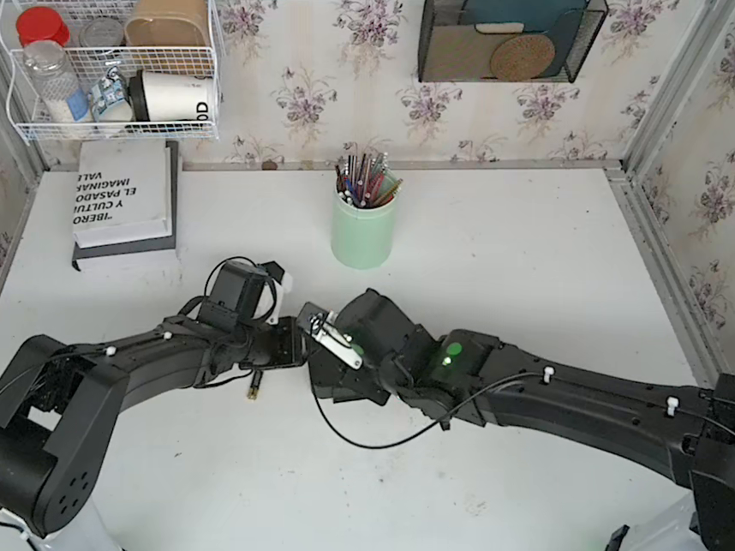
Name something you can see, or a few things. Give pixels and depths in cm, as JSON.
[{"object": "white wire basket", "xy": [110, 62], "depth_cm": 95.4}, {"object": "grey book underneath", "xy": [138, 246], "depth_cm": 108.3}, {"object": "coloured pencils bundle", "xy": [363, 181], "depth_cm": 101.6}, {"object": "round cork coaster", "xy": [522, 57], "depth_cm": 99.2}, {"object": "white book", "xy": [123, 193], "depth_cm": 107.4}, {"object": "teal folder", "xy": [547, 3], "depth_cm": 96.0}]
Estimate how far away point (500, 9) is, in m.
0.944
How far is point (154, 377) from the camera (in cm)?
57.8
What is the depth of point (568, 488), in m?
0.835
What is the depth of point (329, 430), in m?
0.633
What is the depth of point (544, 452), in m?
0.879
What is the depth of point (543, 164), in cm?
127.3
